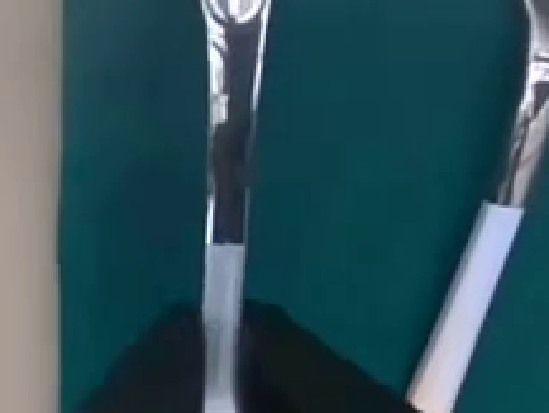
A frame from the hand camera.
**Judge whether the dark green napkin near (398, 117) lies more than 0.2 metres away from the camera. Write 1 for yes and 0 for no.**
0

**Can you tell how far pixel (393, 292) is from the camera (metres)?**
0.129 metres

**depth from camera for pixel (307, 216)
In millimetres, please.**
122 millimetres

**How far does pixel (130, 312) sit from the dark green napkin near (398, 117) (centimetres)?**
4.8 centimetres

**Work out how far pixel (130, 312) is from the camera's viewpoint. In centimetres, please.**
12.1 centimetres

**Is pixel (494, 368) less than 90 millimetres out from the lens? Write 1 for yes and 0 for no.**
0

